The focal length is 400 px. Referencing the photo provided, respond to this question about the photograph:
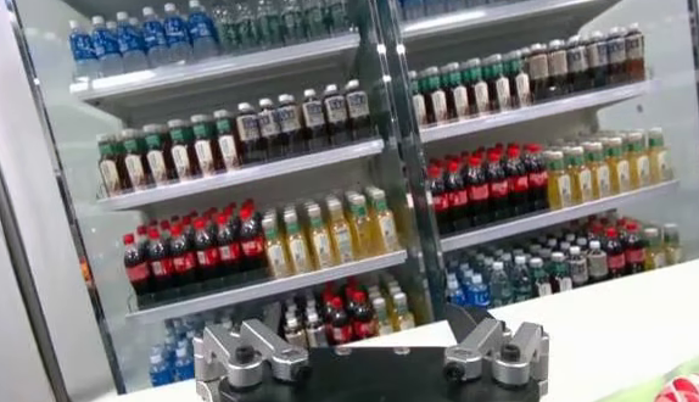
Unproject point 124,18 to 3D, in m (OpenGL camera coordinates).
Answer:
(-0.704, 0.569, -1.248)

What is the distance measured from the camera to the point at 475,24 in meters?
1.325

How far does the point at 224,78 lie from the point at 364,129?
0.490 m

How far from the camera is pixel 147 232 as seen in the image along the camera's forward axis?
121.3 centimetres

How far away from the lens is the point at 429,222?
119.1 cm

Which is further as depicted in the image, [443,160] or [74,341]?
[74,341]

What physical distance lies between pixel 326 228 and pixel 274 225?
0.165 metres

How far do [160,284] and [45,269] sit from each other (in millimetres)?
903

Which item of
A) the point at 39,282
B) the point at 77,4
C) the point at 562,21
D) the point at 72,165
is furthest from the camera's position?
the point at 39,282

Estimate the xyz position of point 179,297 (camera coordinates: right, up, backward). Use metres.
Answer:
(-0.520, -0.296, -1.204)

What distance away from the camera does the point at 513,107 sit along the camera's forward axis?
1.349 m

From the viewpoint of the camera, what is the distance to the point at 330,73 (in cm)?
143.5

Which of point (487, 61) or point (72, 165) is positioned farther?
point (487, 61)

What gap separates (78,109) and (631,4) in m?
1.831

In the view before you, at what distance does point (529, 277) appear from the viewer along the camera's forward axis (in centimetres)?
133.5

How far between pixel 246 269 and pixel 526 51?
1.146 meters

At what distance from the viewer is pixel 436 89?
130.0 centimetres

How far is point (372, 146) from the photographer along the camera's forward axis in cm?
124.6

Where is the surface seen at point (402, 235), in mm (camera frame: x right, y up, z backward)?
(166, -110, -1266)

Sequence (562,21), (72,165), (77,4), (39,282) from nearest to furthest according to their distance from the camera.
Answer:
(72,165), (77,4), (562,21), (39,282)

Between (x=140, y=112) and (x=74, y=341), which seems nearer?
(x=140, y=112)

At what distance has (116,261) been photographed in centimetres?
119.5

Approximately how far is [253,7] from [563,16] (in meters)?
1.080
